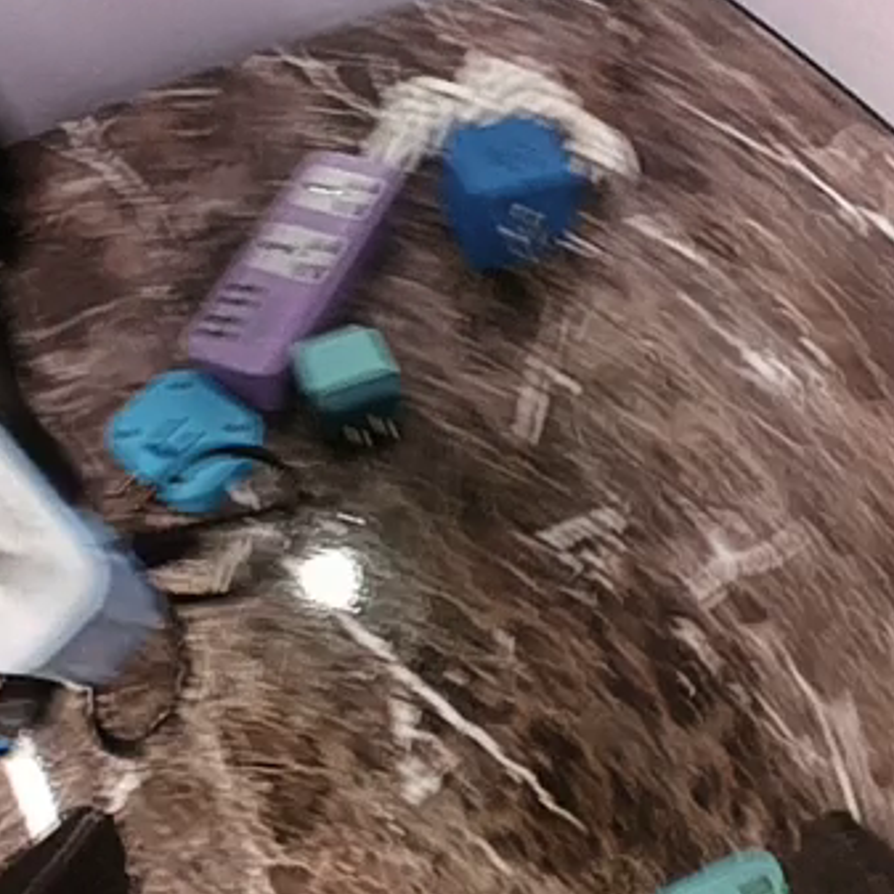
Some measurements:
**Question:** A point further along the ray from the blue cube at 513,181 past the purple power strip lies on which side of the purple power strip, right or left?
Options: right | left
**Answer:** left

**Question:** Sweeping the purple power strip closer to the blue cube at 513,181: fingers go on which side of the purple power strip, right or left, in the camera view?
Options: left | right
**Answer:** left

